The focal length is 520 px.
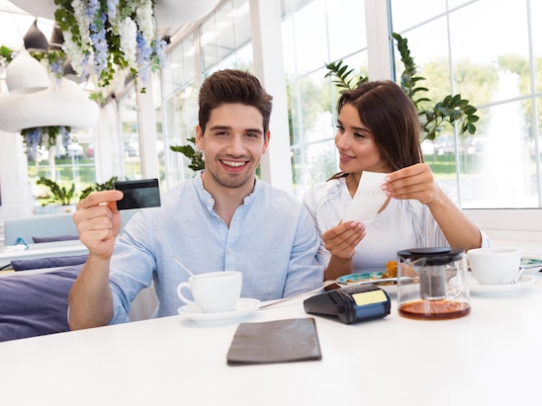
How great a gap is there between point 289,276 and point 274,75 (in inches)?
120

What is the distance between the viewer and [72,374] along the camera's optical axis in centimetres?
84

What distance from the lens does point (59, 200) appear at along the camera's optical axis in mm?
8929

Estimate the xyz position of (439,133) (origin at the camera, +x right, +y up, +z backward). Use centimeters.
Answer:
(93, 38, -286)

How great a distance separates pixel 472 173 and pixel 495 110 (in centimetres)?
36

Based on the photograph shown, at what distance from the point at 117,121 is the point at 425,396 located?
12581 millimetres

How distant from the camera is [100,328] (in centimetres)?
116

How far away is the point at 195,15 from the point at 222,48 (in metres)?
3.63

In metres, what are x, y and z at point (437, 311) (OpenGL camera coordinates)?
(0.33, -0.22, -1.04)

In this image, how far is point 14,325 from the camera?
1792 millimetres

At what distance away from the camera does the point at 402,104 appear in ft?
6.71

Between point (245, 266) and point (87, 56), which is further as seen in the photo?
point (87, 56)

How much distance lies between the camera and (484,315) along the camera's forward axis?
1036mm

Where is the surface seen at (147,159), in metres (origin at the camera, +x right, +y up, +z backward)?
(-2.04, 0.72, -8.70)

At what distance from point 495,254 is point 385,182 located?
33 cm

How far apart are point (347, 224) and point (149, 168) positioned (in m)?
7.51

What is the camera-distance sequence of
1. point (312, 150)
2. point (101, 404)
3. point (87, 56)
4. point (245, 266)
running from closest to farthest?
point (101, 404) → point (245, 266) → point (87, 56) → point (312, 150)

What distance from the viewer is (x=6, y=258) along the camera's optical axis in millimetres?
3822

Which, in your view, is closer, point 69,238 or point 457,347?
point 457,347

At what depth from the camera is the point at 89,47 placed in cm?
303

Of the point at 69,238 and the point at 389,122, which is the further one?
the point at 69,238

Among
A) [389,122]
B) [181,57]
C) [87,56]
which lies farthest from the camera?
[181,57]

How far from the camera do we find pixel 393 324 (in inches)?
40.0
